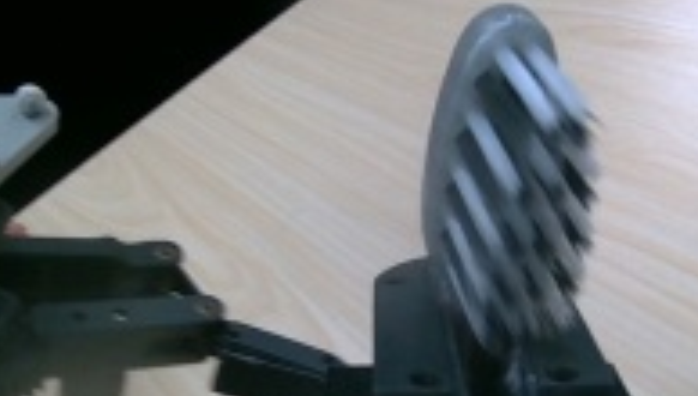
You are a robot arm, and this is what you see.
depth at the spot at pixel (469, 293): 0.086 metres.
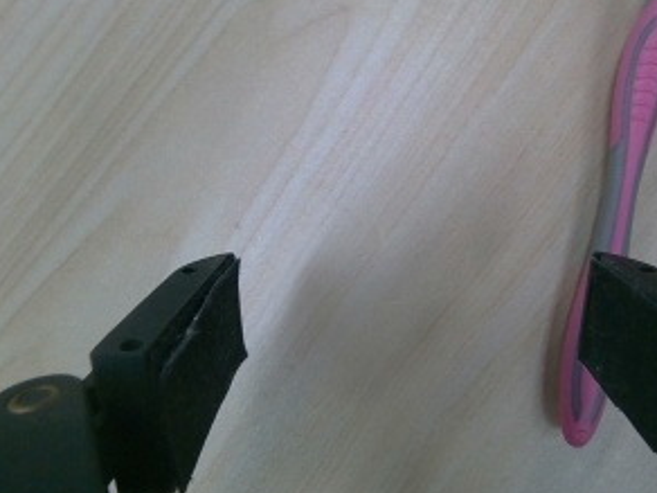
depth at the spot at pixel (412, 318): 0.139 metres.
